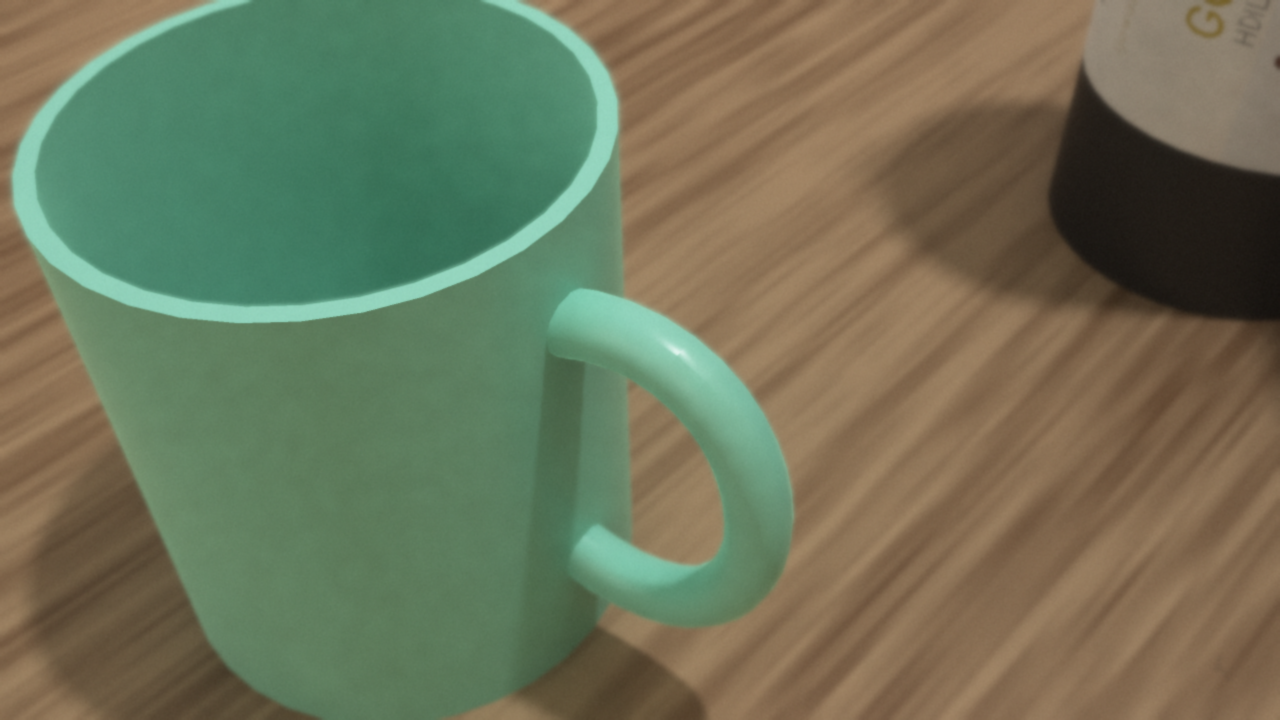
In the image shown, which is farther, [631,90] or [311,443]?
[631,90]

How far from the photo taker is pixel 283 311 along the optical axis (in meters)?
0.156

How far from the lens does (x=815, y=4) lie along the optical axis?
392 mm

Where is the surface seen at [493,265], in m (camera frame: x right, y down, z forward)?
(-0.018, -0.012, 0.161)

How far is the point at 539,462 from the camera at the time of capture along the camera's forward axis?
0.627 feet

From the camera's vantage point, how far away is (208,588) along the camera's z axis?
0.206m

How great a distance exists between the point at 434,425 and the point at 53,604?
111 mm

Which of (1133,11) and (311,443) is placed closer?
(311,443)

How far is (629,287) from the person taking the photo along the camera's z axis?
0.300m

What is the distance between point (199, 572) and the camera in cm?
20.4

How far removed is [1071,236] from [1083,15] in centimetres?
11.2

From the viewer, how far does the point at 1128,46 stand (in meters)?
0.269

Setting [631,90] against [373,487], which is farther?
[631,90]

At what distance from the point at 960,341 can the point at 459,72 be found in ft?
0.423

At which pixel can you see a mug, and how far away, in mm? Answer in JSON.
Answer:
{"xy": [401, 417], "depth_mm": 170}

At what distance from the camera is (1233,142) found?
260mm

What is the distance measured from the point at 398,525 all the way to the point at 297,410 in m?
0.027

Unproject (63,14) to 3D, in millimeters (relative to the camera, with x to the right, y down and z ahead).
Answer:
(-177, -106, 395)
